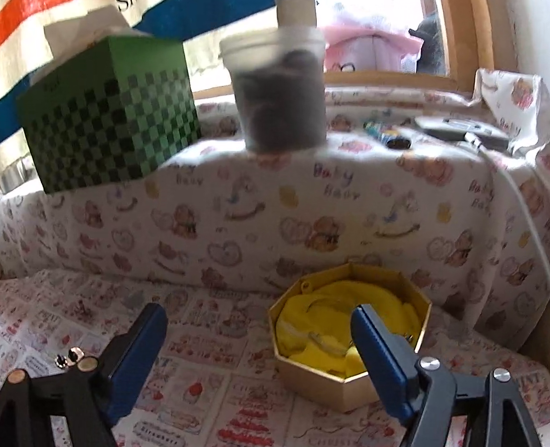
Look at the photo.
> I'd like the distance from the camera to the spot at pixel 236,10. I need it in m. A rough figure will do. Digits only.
0.20
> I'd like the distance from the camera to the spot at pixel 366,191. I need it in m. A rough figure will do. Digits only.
0.20
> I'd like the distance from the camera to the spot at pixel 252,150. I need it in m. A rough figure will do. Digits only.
0.23
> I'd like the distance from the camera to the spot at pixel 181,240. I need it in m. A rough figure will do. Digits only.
0.27
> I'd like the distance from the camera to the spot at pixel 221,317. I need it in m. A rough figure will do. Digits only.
0.25
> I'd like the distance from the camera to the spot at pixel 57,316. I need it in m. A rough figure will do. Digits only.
0.25
